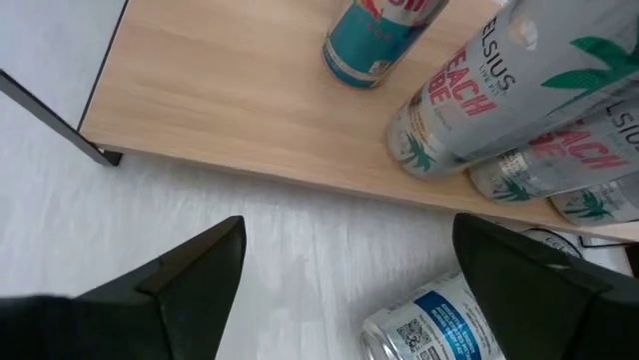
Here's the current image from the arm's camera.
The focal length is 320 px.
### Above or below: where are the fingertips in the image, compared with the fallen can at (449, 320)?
Above

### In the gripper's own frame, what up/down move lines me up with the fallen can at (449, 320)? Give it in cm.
Down: 8.9 centimeters

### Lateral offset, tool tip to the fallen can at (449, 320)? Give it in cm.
Right: 6.8 centimeters

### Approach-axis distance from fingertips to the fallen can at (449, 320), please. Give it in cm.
5.3 centimeters

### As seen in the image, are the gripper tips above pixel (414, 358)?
Yes

